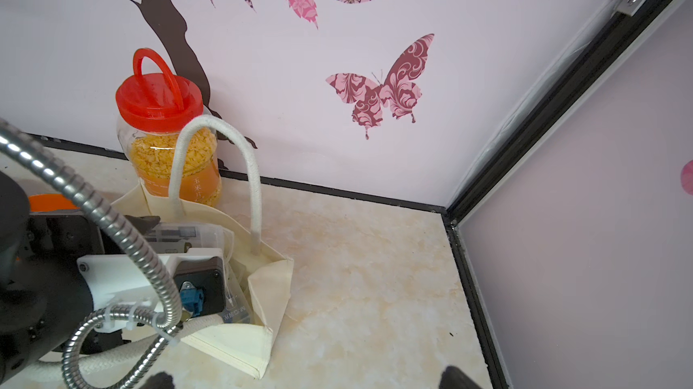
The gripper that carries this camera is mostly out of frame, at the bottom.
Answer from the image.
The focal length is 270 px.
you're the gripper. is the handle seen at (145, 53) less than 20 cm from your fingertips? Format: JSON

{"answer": false}

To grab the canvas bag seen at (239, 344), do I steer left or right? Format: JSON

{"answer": "left"}

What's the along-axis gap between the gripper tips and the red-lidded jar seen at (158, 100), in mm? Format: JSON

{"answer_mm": 334}

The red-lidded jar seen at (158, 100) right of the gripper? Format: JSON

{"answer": false}

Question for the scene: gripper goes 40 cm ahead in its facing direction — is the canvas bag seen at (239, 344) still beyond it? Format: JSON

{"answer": false}

